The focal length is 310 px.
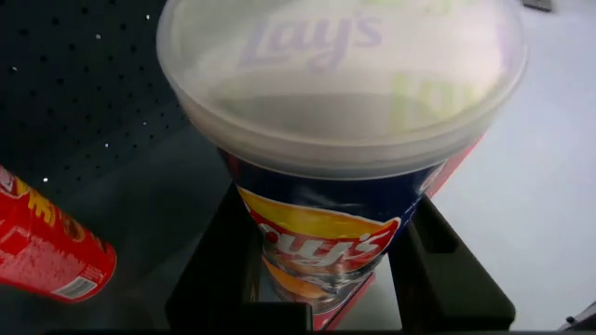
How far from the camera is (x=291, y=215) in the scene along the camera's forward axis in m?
0.06

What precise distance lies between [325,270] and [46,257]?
0.25m

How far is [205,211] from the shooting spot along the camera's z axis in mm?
368

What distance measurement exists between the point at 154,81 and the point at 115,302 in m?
0.25

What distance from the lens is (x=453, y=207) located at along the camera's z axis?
381 mm

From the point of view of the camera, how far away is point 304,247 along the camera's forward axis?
0.08 metres

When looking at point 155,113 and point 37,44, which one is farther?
point 155,113

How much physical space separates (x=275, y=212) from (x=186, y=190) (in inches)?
13.60

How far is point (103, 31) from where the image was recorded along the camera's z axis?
0.29m

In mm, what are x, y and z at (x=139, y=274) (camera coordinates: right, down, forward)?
(-168, 110, 321)

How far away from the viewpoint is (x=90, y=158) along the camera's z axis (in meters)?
0.36

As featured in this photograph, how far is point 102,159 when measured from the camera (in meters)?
0.37

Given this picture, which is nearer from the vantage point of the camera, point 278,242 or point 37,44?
point 278,242

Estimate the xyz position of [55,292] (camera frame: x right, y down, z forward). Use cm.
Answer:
(-21.5, 10.8, 26.8)

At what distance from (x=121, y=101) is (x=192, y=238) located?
0.581 feet

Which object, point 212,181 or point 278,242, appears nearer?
point 278,242

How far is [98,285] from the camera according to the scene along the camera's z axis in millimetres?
302
